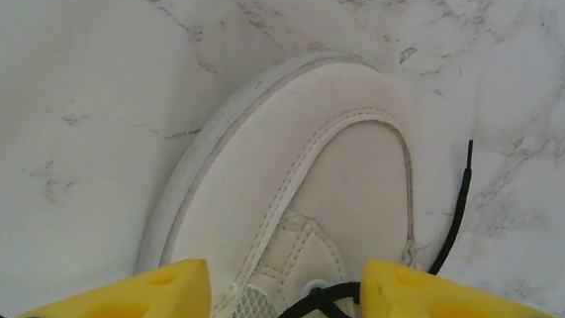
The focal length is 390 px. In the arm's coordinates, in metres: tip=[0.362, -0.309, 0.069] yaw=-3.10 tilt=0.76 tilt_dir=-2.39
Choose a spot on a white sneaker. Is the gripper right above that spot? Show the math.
White sneaker: at (290, 190)
Where the gripper would land: (273, 273)
Offset right in the picture ≈ 0.007 m
Offset up in the picture ≈ 0.021 m
Picture right, in the arm's axes = (cos(yaw), sin(yaw)) = (cos(-3.10), sin(-3.10)) = (-0.999, -0.042)
Picture up, in the arm's axes = (-sin(yaw), cos(yaw)) = (0.042, -0.999)
Move = offset right * picture right + offset up * picture up = 0.007 * (-0.999, -0.042) + 0.021 * (0.042, -0.999) = (-0.006, -0.021) m
Target = tip + move = (0.362, -0.309) + (-0.006, -0.021) = (0.356, -0.330) m
Length of the move = sqrt((-0.006)^2 + (-0.021)^2) = 0.022 m
Lined up (within 0.02 m)? 0.022 >= 0.02, so no
